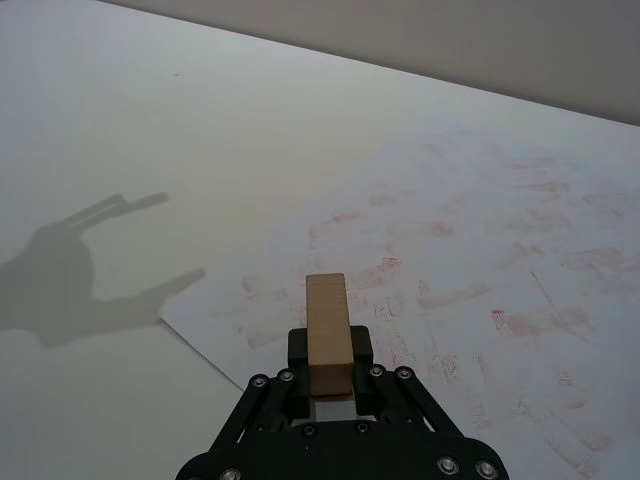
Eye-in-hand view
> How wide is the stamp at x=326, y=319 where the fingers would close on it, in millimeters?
~18 millimeters
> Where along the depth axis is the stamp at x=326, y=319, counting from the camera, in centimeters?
~16.9 centimeters
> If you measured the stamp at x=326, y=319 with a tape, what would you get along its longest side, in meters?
~0.052 meters
